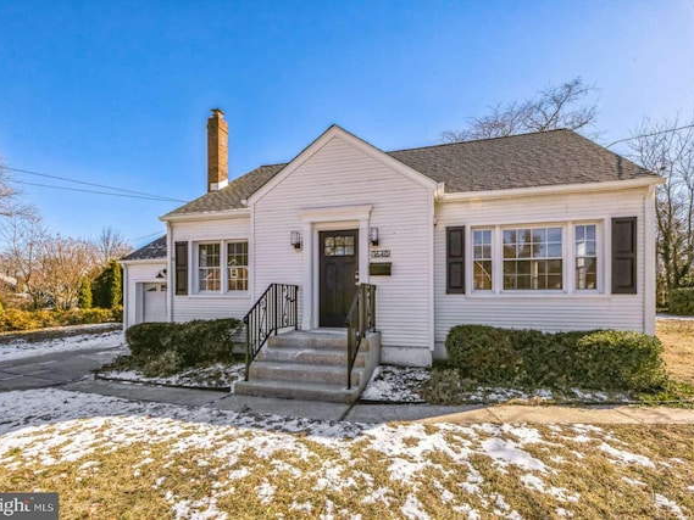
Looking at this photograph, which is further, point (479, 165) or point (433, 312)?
point (479, 165)

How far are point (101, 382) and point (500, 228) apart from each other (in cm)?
823

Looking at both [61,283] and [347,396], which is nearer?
[347,396]

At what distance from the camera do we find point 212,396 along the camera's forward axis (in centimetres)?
518

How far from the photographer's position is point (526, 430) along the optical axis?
3.55 metres

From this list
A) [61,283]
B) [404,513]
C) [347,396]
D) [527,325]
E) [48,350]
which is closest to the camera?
[404,513]

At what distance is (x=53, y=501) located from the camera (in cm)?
266

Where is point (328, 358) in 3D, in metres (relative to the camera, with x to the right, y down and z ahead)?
(-0.29, 1.68, 5.36)

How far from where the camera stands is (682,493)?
2.38 metres

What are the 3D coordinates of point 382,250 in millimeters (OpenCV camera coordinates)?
(743, -201, 6357)

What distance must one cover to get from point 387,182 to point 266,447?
4924 millimetres

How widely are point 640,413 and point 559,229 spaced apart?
10.9 feet

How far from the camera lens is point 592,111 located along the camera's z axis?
15.4m

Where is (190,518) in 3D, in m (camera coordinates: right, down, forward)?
(-1.15, 1.91, 2.40)

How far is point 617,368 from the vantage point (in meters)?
4.69

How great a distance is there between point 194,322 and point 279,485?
5.54 m

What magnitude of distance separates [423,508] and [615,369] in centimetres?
433

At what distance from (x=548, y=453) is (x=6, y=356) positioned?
495 inches

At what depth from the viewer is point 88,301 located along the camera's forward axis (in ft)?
57.8

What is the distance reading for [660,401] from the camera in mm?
4238

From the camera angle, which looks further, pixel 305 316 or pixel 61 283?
pixel 61 283

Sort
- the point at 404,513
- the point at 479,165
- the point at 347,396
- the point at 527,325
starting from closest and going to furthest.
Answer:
the point at 404,513 → the point at 347,396 → the point at 527,325 → the point at 479,165

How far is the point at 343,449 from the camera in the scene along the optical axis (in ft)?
10.8
